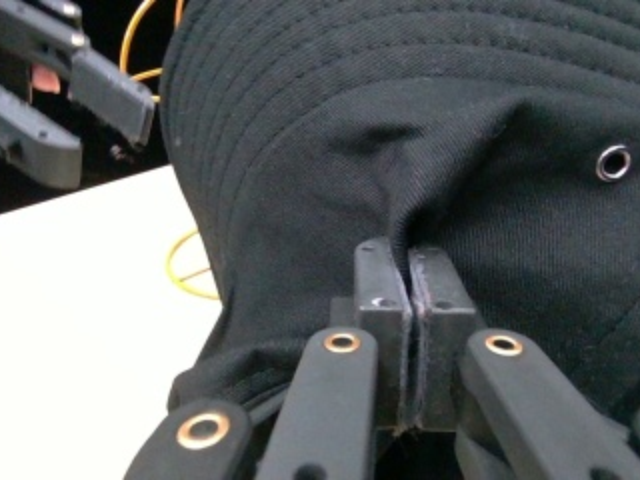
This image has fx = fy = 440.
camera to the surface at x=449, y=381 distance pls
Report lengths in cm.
Estimated at 7.8 centimetres.
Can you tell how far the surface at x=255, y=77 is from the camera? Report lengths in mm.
It's 149 millimetres away.
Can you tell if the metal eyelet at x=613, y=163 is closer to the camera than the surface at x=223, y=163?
Yes.
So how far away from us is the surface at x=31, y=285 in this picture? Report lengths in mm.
Maybe 435 millimetres.
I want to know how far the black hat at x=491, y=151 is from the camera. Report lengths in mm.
I'd estimate 97 millimetres.
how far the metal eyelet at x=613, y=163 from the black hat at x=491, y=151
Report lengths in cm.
It's about 3.8 centimetres.
